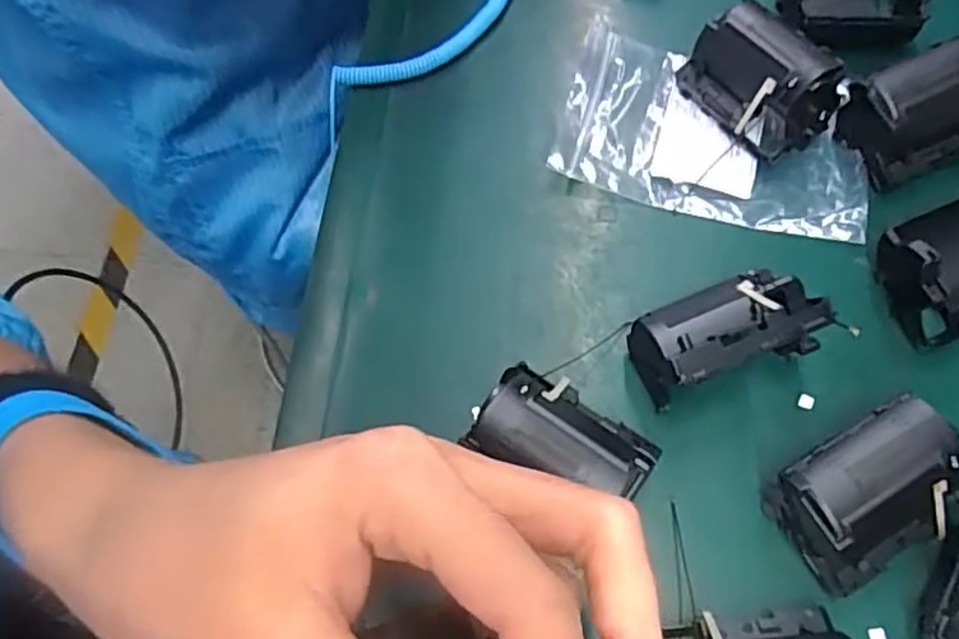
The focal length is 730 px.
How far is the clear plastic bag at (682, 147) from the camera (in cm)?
36.8
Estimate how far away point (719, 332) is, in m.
0.280
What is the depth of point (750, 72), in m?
0.341
